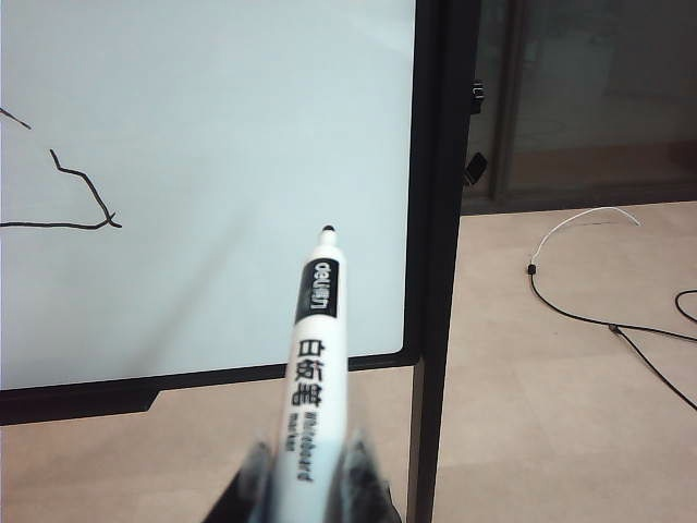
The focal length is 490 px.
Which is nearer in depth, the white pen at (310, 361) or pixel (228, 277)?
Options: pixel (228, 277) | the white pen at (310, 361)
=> the white pen at (310, 361)
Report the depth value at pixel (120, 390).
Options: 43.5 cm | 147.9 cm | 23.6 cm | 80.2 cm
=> 43.5 cm
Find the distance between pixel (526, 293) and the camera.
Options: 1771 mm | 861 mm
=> 1771 mm
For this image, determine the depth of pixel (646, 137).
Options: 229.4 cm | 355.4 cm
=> 229.4 cm
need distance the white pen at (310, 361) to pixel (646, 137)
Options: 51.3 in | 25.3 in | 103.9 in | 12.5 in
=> 103.9 in
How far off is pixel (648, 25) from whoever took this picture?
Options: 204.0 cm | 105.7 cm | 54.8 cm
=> 204.0 cm
